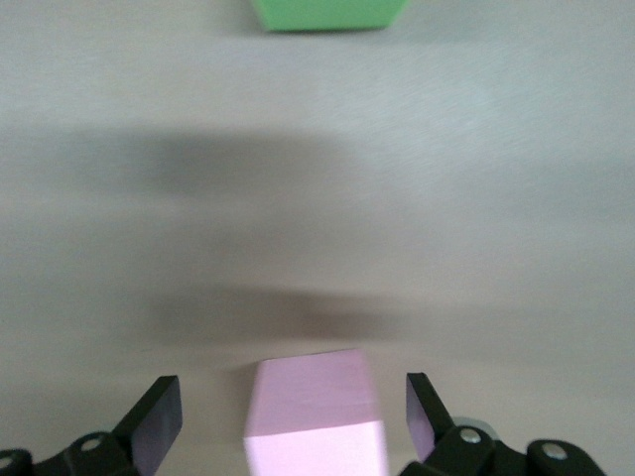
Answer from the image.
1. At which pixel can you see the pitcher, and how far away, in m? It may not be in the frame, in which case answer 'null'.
null
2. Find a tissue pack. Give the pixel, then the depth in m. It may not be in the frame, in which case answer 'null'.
null
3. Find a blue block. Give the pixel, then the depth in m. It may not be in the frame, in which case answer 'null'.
null
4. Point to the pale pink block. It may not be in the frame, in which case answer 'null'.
315,414
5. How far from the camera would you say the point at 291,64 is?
About 0.183 meters
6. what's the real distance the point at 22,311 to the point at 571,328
About 0.319 meters
